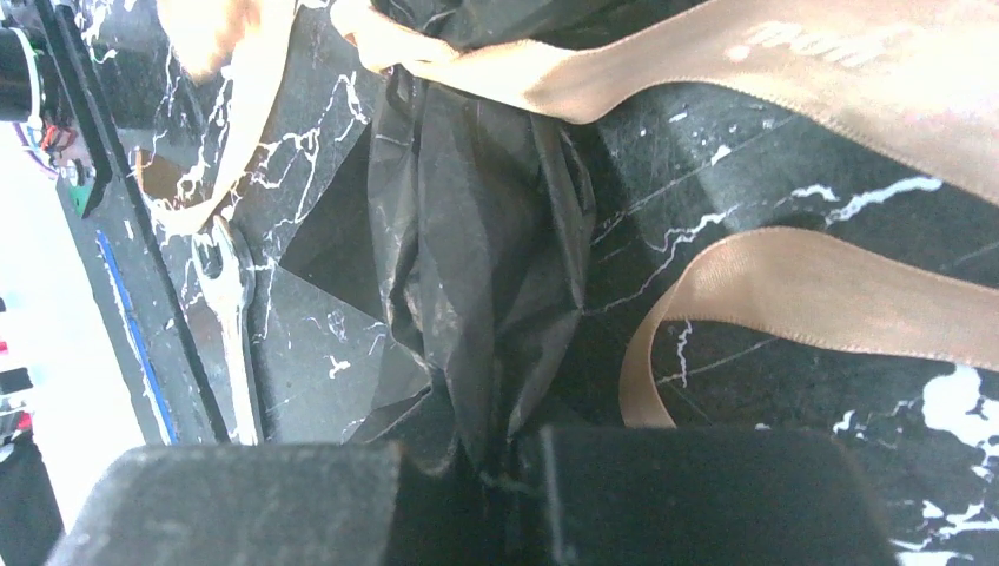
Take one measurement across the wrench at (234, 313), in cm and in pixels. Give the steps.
Real size ≈ 10.5 cm
Endpoints: (212, 219), (261, 421)
Size in the image = √((261 - 212)² + (421 - 219)²) = 208 px
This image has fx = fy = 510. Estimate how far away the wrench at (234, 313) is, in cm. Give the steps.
Distance = focal length · real size / size in the image = 510 · 10.5 / 208 = 25.7 cm
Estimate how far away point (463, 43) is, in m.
0.103
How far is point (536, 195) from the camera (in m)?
0.101
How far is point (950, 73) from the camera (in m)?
0.084
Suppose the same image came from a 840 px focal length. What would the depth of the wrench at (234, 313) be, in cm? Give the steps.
Distance = focal length · real size / size in the image = 840 · 10.5 / 208 = 42.4 cm
